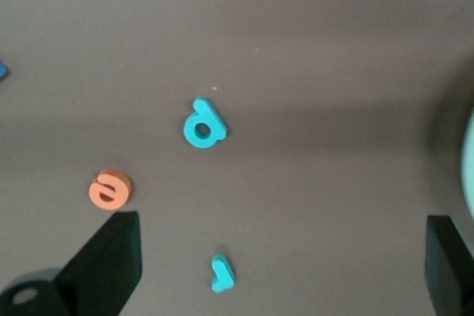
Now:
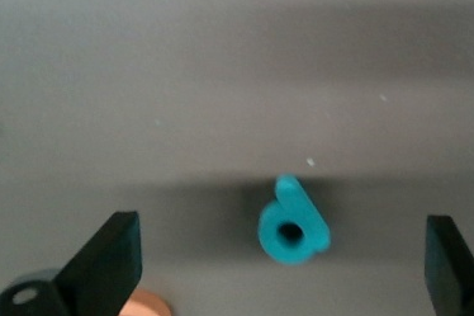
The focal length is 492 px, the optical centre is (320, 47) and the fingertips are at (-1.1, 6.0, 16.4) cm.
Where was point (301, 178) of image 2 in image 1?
[210, 97]
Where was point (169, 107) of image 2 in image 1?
[128, 55]
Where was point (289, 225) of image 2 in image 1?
[202, 125]
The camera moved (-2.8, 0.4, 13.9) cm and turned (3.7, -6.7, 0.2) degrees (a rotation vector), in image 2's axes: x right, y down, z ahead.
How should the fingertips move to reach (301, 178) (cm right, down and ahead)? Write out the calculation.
Same point in image 1: (210, 97)
Lens distortion: small
Corrected for the turn = (210, 97) rotated by (-3.7, 6.7, -0.2) degrees = (269, 128)
Parallax in y = 128 - 178 = -50 px
Pixels from centre = 128 - 47 = 81 px
Depth = (focal length * move down - pixels from centre * move ahead) / parallax = (492 * 0.4 - 81 * 13.9) / (-50) = (196.8 - 1125.9) / (-50) = -929.1 / (-50) = 18.6 cm
Right of the camera = (x - centre x) * depth / focal length = (301 - 320) * 18.6 / 492 = -0.7 cm
Down from the camera = (y - centre y) * depth / focal length = (178 - 47) * 18.6 / 492 = 5.0 cm
From the fingertips = (right, down, depth) - fingertips = (-0.7, 5.0, 18.6) - (-1.1, 6.0, 16.4) = (0.4, -1.0, 2.2) cm
Between the fingers? no
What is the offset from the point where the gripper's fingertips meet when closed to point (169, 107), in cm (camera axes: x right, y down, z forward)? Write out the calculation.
Same point in image 1: (128, 55)
Lens distortion: small
Corrected for the turn = (128, 55) rotated by (-3.7, 6.7, -0.2) degrees = (191, 87)
Parallax in x = 191 - 169 = 22 px
Pixels from centre = 191 - 320 = -129 px
Depth = (focal length * move right - pixels from centre * move ahead) / parallax = (492 * (-2.8) - (-129) * 13.9) / 22 = (-1377.6 - (-1793.1)) / 22 = 415.5 / 22 = 18.9 cm
Right of the camera = (x - centre x) * depth / focal length = (169 - 320) * 18.9 / 492 = -5.8 cm
Down from the camera = (y - centre y) * depth / focal length = (107 - 47) * 18.9 / 492 = 2.3 cm
From the fingertips = (right, down, depth) - fingertips = (-5.8, 2.3, 18.9) - (-1.1, 6.0, 16.4) = (-4.7, -3.7, 2.5) cm
Between the fingers? no
